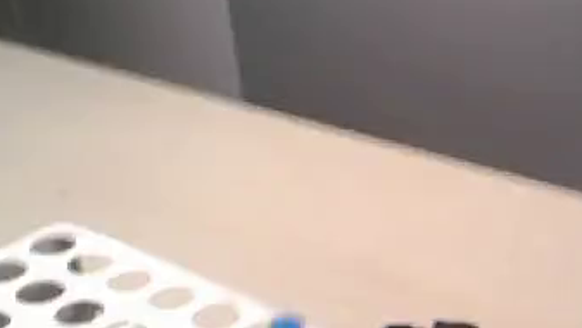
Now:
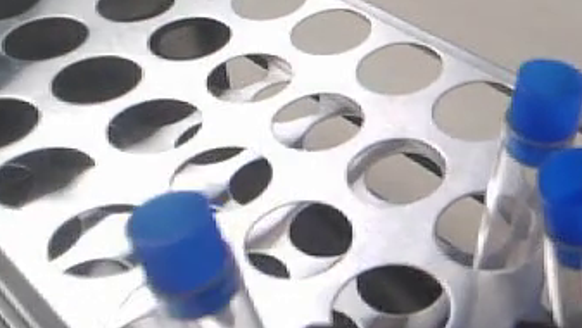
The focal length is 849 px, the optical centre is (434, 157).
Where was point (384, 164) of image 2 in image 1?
out of view
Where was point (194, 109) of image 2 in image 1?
out of view
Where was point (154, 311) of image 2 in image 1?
out of view
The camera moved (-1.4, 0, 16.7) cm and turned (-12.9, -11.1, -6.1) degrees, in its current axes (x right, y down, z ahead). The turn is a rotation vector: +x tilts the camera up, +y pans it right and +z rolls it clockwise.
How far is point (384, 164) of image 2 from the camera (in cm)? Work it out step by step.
Same point in image 1: out of view, so can't triangulate
Depth by eye ≈ 31.3 cm
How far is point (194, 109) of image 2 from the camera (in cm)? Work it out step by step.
Same point in image 1: out of view, so can't triangulate
Depth by eye ≈ 20.3 cm
